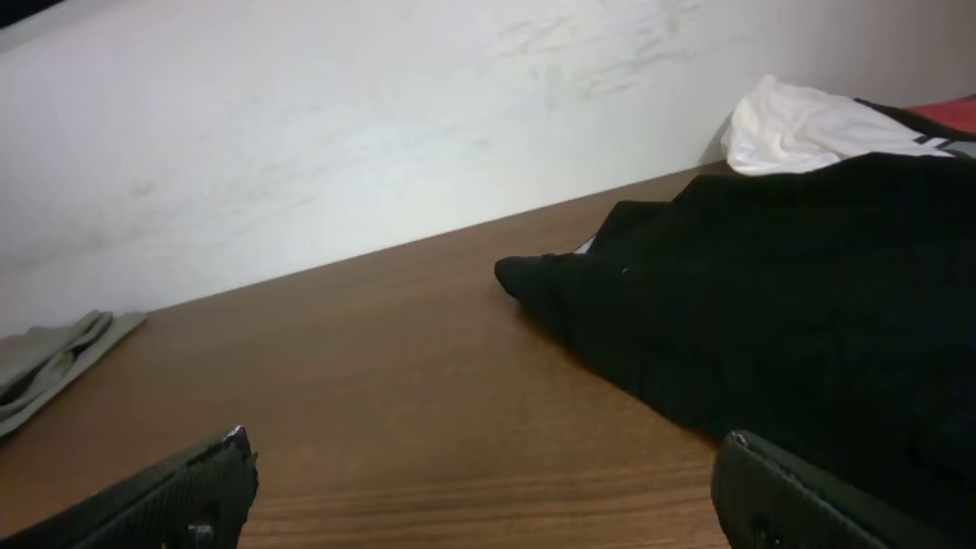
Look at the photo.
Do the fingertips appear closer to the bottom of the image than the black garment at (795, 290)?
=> Yes.
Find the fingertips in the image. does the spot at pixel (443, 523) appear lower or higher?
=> Lower.
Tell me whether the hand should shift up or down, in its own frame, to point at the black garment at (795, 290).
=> Down.
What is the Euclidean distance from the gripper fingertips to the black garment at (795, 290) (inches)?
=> 12.9 in.
